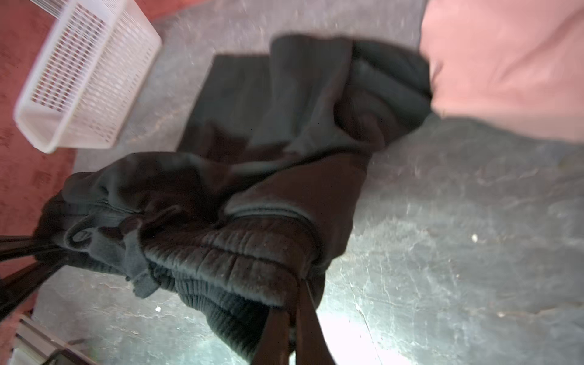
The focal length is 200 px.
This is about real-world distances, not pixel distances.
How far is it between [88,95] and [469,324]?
2.170 ft

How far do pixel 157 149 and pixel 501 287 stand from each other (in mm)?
546

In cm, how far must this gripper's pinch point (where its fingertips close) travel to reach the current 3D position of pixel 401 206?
19.6

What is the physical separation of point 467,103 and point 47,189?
884 mm

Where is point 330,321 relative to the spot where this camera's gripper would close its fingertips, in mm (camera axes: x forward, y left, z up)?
(148, -51, -110)

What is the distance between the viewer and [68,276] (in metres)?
0.452

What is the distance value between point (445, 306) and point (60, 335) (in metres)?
0.689

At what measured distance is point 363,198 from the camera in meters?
0.255

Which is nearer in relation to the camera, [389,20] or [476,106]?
[476,106]

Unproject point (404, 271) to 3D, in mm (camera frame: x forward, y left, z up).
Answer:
(225, -127, -97)

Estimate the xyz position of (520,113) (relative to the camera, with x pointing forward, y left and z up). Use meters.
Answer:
(0.183, -0.208, 0.053)

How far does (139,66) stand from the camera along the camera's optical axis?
0.463m

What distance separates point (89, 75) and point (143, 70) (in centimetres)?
11.4

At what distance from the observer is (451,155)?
0.751 feet

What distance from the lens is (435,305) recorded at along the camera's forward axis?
209mm

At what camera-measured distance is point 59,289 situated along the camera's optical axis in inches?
17.91

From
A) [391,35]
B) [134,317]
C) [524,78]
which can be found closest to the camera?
[524,78]

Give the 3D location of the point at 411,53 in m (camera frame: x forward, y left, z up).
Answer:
(0.254, -0.153, 0.144)

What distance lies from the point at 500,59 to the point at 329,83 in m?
0.167

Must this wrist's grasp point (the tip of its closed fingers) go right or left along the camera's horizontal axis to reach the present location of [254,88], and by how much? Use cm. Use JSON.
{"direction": "left", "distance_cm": 5.6}

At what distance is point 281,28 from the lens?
0.358 meters

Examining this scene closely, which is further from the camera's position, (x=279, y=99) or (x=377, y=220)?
(x=279, y=99)

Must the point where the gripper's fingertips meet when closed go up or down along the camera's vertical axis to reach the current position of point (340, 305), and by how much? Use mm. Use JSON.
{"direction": "down", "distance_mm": 91}

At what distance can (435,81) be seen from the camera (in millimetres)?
228

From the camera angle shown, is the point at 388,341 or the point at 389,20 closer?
the point at 388,341

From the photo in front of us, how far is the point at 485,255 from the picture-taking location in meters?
0.202

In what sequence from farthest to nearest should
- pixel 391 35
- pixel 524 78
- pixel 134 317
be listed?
pixel 134 317 > pixel 391 35 > pixel 524 78
